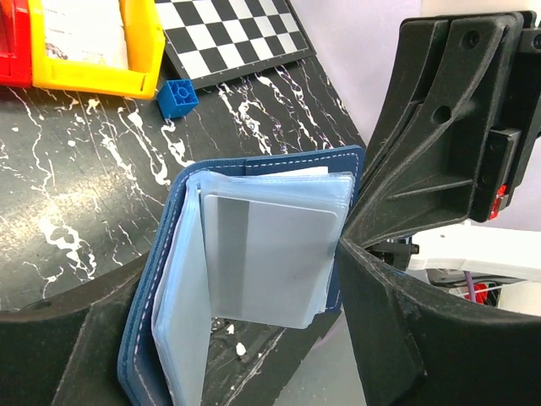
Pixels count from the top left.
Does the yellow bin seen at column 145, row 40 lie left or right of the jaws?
left

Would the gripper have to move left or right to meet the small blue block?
left

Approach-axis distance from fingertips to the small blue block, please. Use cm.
roughly 27.2 cm

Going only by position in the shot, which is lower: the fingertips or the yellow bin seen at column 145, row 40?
the fingertips

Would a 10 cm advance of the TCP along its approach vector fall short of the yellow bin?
yes

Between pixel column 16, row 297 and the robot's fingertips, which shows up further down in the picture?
pixel column 16, row 297

